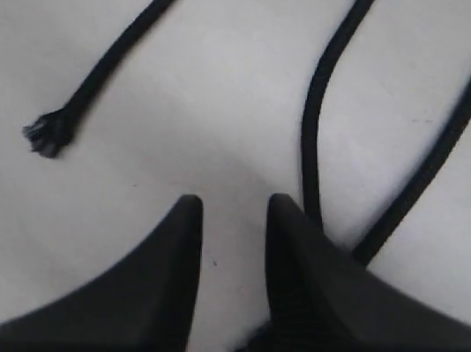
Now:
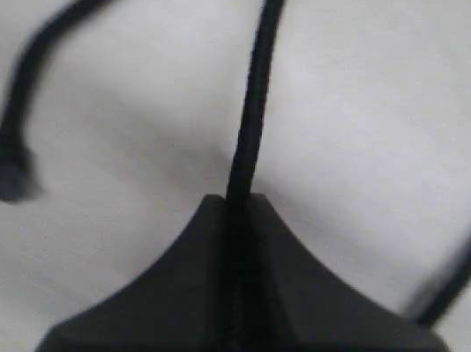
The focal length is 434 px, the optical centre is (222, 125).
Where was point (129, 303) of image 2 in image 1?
on the gripper
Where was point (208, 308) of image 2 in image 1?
on the gripper
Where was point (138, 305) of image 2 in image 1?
on the gripper
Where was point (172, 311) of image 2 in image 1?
on the gripper
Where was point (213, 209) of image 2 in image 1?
on the gripper
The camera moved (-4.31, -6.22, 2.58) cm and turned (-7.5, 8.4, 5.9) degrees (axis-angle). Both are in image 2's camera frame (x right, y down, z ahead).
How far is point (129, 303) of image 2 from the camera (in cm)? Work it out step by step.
In image 1: it moves with the camera, so can't triangulate
Depth by eye: about 6.4 cm
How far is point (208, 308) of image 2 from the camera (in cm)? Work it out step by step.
In image 1: it moves with the camera, so can't triangulate
Depth by eye: about 6.3 cm
